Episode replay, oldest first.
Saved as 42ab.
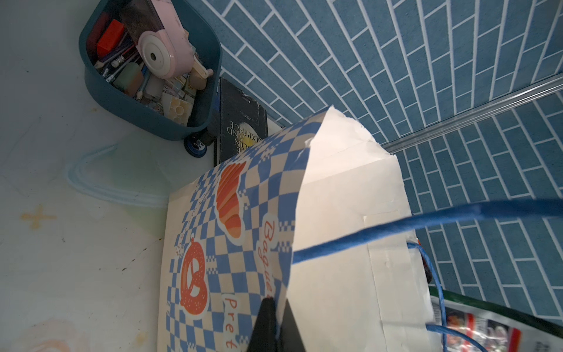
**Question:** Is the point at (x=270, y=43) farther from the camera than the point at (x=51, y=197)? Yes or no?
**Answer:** Yes.

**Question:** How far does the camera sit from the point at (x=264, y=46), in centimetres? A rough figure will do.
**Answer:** About 43 cm.

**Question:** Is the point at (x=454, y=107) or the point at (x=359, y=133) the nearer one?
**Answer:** The point at (x=359, y=133).

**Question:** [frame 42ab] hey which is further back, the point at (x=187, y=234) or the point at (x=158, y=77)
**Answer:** The point at (x=158, y=77).

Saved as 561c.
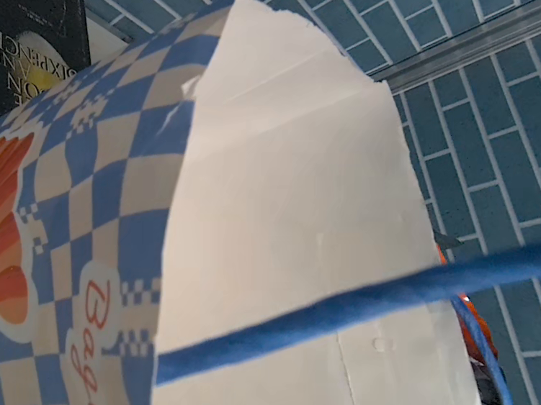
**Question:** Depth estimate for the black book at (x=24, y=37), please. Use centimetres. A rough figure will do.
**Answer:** About 39 cm.

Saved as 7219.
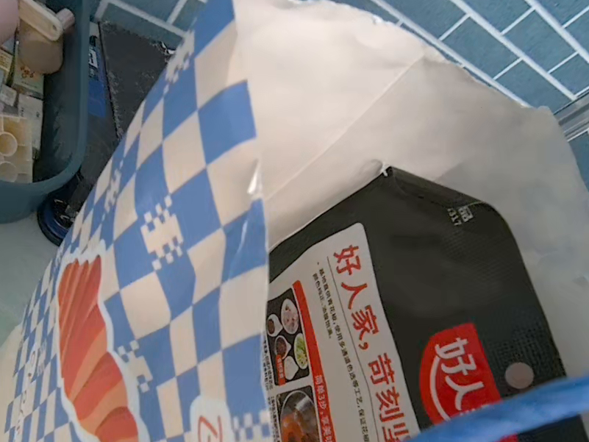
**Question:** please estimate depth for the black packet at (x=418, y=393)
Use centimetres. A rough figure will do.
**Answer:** About 19 cm.

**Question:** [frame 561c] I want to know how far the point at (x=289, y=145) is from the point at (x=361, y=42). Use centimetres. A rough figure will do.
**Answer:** About 60 cm.

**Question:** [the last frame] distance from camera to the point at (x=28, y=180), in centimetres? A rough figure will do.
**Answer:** About 31 cm.

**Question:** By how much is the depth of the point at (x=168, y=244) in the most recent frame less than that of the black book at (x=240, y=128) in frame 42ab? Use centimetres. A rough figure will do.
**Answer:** 34 cm.

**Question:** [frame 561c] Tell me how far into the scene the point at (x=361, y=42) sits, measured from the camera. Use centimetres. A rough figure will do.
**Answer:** About 79 cm.

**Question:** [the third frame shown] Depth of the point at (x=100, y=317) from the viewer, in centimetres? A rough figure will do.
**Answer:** About 11 cm.

